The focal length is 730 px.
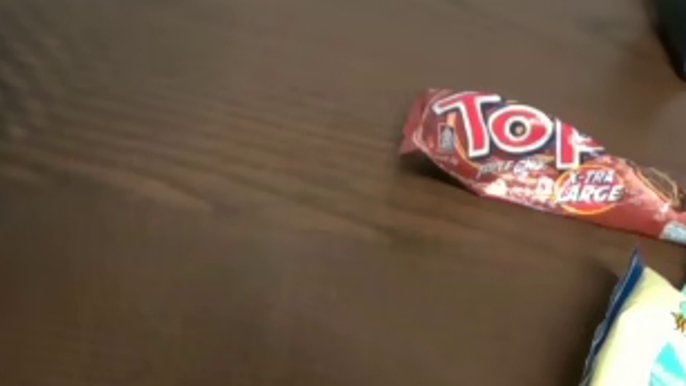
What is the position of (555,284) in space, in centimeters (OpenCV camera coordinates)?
(9.3, 4.0, 30.8)

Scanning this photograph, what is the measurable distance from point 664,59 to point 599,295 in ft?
0.814

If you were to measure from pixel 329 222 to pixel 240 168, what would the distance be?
4.7 centimetres

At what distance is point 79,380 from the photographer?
9.78 inches

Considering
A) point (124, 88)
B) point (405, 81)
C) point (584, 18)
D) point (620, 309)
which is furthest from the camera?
point (584, 18)

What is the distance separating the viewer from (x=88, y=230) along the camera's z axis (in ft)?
0.972

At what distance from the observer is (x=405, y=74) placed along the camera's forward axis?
41.0 centimetres

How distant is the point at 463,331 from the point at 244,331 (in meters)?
0.083

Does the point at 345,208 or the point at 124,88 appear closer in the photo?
the point at 345,208

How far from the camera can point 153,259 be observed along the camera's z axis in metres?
0.290

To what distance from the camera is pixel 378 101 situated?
38.8 centimetres

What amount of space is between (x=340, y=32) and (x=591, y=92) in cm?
15.2

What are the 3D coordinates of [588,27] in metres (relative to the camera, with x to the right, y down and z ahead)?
(0.170, -0.115, 0.493)

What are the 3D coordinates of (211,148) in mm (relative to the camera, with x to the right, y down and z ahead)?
(-55, -19, 341)

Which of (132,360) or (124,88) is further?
(124,88)

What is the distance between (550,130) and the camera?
1.078ft

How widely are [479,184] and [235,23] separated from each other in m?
0.167

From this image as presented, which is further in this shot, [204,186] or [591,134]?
[591,134]

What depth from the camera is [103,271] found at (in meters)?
0.282

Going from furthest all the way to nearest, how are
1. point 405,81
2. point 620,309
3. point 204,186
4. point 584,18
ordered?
1. point 584,18
2. point 405,81
3. point 204,186
4. point 620,309

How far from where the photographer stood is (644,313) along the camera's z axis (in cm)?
24.3

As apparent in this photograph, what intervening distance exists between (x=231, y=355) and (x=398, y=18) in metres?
0.262

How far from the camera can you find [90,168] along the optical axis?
321mm
